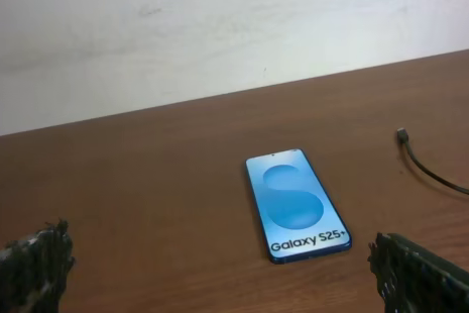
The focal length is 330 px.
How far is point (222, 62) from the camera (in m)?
0.61
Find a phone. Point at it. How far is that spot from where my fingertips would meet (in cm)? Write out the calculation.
Where the fingertips would meet: at (225, 248), depth ≈ 9.5 cm
Phone: at (307, 233), depth ≈ 30.5 cm
Ahead = object depth - fingertip depth = 30.5 - 9.5 = 21.0 cm
Right of the fingertips ≈ 7.4 cm
Down from the fingertips ≈ 6.1 cm
Total distance = √(ahead² + right² + down²) = √(21.0² + 7.4² + 6.1²) = 23.1 cm
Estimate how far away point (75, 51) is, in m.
0.57
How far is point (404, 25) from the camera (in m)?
0.61
